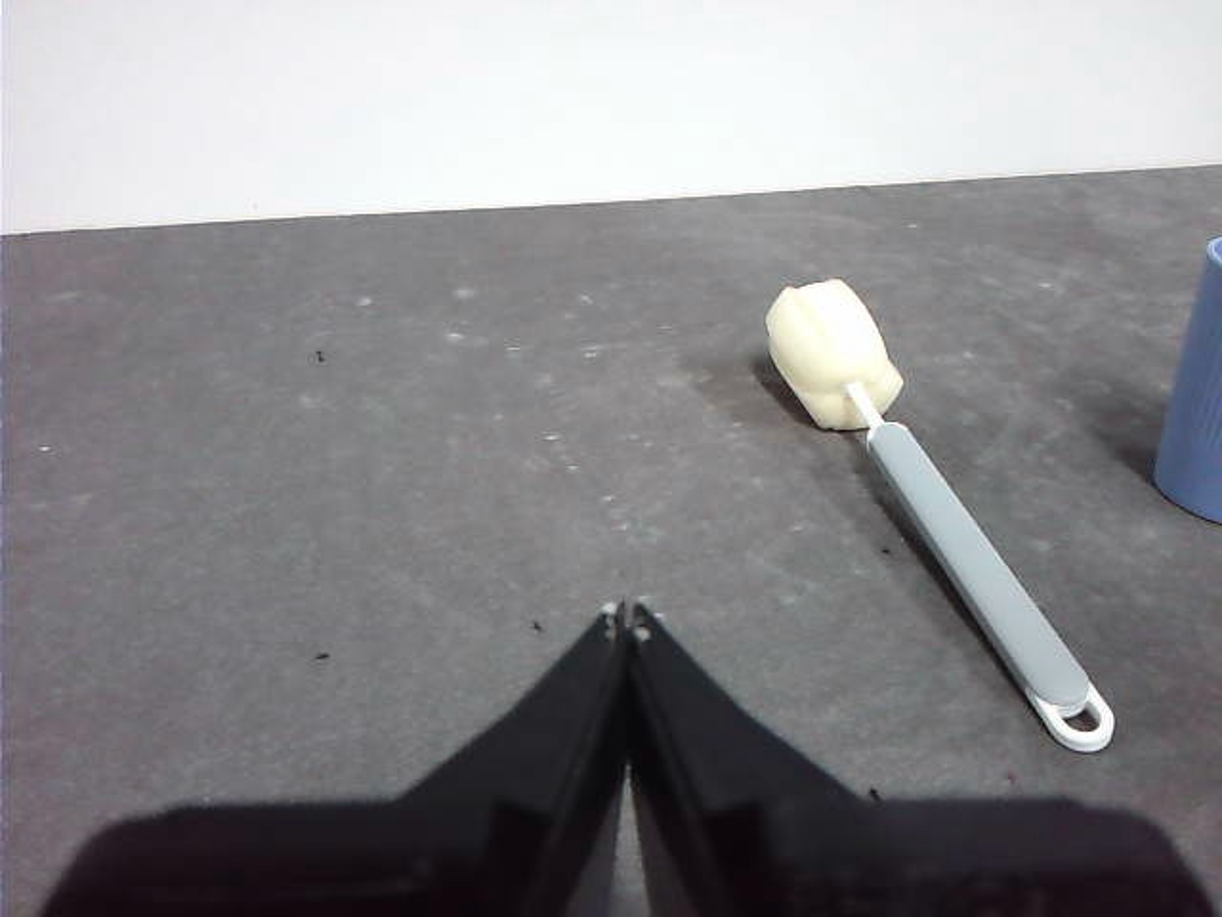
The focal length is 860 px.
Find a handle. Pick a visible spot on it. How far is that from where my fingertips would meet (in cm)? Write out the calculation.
Where the fingertips would meet: at (624, 635), depth ≈ 13.3 cm
Handle: at (1058, 688), depth ≈ 27.5 cm
Ahead = object depth - fingertip depth = 27.5 - 13.3 = 14.2 cm
Right of the fingertips ≈ 13.7 cm
Down from the fingertips ≈ 4.5 cm
Distance = sqrt(ahead^2 + right^2 + down^2) = sqrt(14.2^2 + 13.7^2 + 4.5^2) = 20.2 cm
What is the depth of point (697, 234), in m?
0.705
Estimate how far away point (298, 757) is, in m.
0.257
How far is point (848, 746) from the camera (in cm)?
26.7
